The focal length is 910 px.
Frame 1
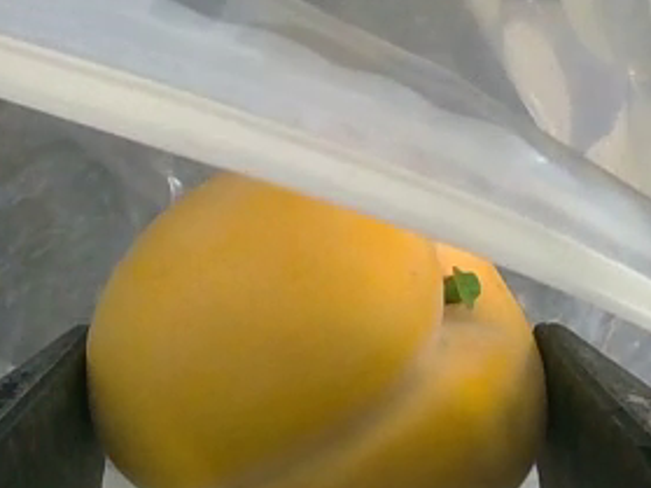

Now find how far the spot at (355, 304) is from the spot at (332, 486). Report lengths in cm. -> 2.2
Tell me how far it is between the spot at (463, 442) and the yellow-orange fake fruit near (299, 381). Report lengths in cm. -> 2.2
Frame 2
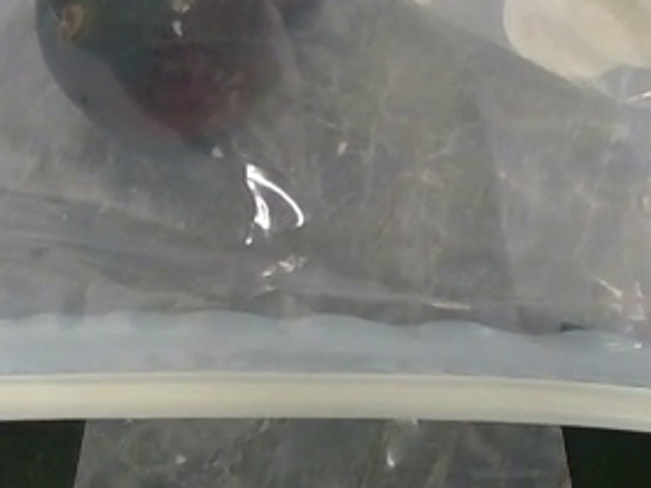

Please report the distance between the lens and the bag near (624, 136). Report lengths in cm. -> 17.5
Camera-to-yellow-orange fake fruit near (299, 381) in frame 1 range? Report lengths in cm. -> 11.1
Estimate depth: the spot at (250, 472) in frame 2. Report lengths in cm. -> 15.9
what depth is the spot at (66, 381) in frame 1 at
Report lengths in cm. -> 12.3
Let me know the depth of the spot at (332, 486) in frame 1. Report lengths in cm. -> 11.2
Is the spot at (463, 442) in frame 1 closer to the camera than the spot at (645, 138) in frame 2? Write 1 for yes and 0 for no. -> 1
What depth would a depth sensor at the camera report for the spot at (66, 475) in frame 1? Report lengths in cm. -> 12.3
